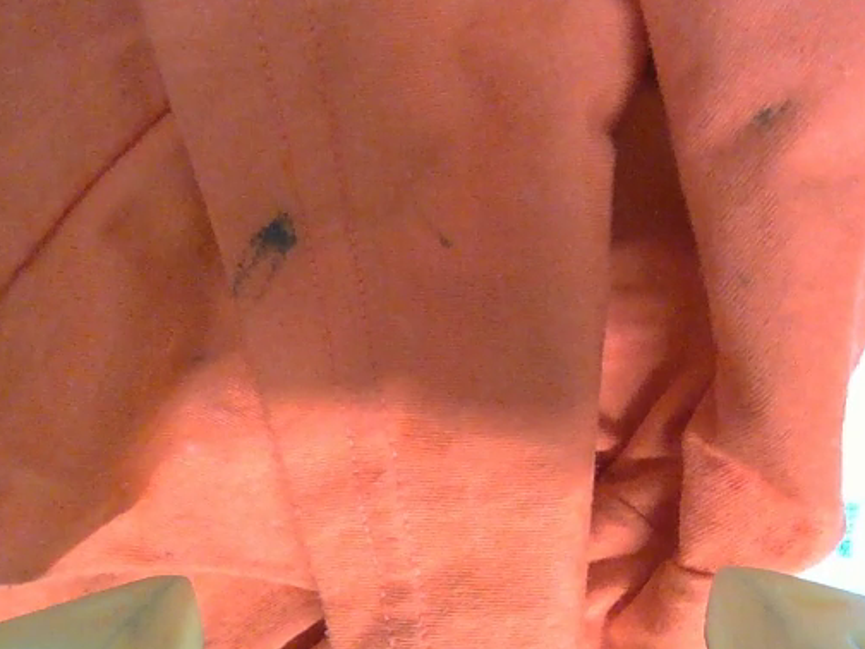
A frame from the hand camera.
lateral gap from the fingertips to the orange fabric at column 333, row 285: 1.9 cm left
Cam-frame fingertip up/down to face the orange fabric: up
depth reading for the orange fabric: 10.8 cm
